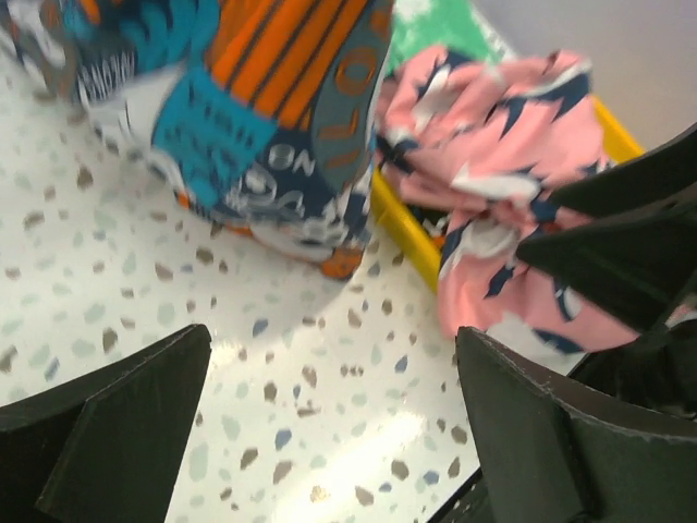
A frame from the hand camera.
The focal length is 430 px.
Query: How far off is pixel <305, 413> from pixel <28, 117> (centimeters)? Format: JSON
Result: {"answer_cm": 40}
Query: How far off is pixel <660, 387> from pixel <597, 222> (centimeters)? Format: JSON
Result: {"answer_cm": 31}
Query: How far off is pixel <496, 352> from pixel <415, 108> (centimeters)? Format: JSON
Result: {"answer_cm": 36}
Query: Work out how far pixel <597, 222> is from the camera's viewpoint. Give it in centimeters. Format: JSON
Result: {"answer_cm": 22}
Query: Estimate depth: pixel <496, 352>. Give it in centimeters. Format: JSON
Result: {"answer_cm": 11}
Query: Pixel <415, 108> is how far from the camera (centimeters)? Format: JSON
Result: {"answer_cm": 43}
